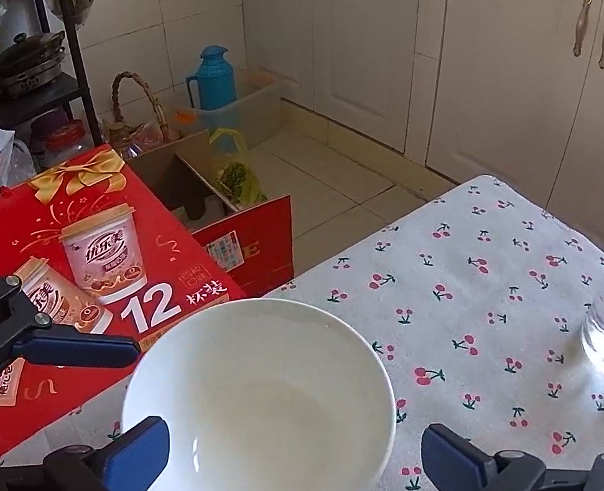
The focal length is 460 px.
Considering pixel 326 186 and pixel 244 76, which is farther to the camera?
pixel 244 76

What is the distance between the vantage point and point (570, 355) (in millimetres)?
252

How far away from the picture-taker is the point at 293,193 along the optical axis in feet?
4.52

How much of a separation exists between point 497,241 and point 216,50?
1.30m

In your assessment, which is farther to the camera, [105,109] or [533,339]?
[105,109]

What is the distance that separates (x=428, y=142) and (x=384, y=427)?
117.6cm

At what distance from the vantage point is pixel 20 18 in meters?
1.08

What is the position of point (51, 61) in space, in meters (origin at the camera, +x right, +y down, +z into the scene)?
(-0.670, -0.529, 1.067)

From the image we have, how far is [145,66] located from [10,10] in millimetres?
522

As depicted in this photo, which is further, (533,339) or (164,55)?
(164,55)

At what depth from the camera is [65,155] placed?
1124 millimetres

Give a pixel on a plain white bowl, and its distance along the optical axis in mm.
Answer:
(259, 409), 196 mm

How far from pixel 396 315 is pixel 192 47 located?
4.999ft

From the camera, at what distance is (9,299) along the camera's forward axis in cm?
17.8

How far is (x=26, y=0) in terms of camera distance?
1069 millimetres

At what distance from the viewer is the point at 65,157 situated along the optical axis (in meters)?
1.12

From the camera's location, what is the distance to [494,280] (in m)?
0.30

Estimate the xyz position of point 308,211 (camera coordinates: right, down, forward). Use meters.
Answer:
(0.018, -0.096, 1.316)

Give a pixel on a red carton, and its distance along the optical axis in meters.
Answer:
(63, 266), 0.357 meters
